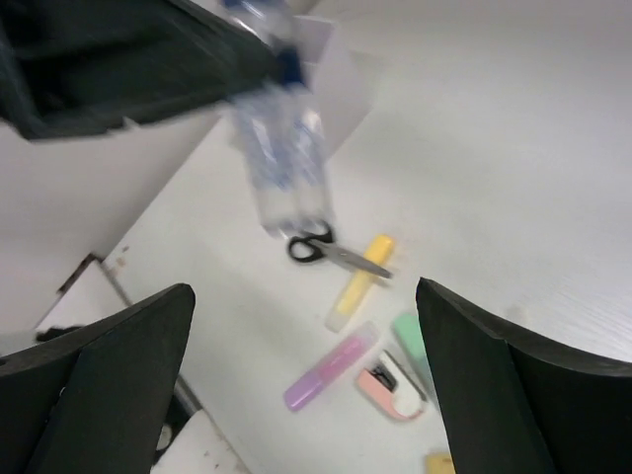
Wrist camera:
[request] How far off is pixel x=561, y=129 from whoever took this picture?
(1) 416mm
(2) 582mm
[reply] 1
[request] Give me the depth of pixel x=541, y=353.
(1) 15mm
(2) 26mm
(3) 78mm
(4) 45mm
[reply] 3
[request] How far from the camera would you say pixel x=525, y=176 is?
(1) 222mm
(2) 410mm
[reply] 2
